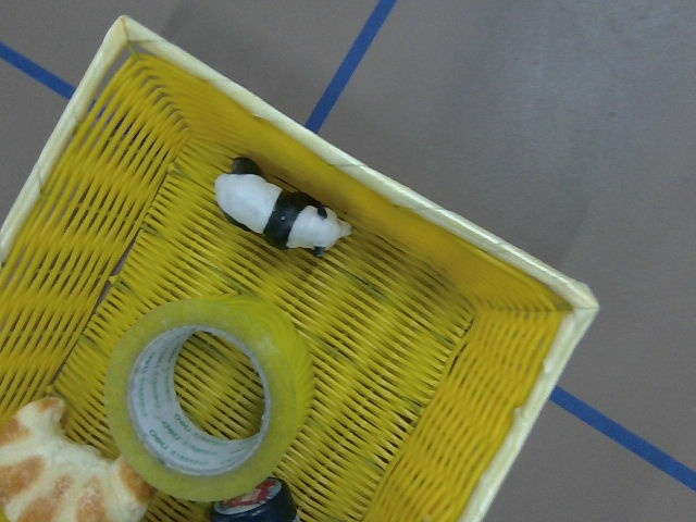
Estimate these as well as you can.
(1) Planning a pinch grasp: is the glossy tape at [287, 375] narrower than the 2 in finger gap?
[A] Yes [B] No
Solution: [B] No
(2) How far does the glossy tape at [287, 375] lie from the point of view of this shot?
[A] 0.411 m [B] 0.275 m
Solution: [B] 0.275 m
